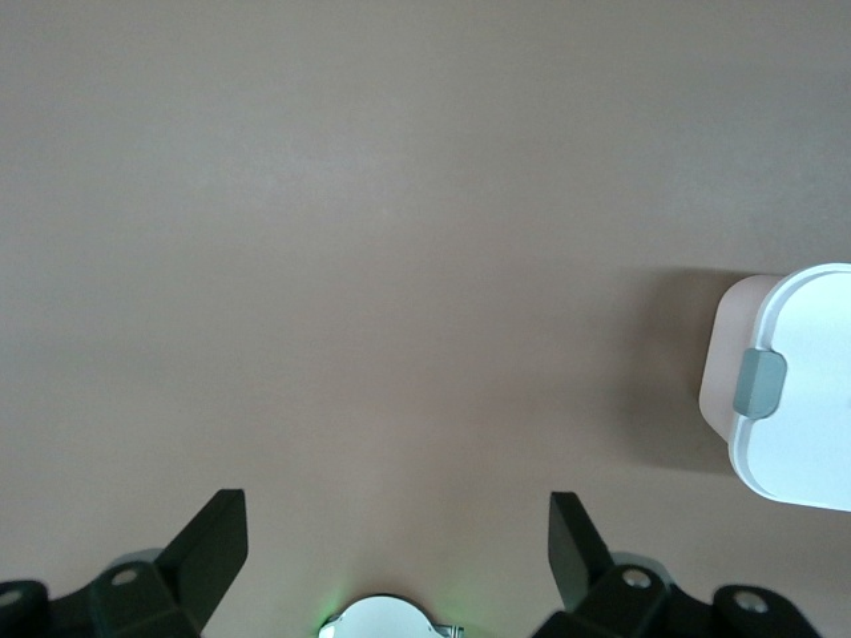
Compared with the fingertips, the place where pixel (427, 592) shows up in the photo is lower.
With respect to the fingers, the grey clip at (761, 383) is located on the right.
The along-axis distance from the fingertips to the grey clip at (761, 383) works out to 313 mm.
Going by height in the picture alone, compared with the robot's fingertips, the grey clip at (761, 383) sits higher.
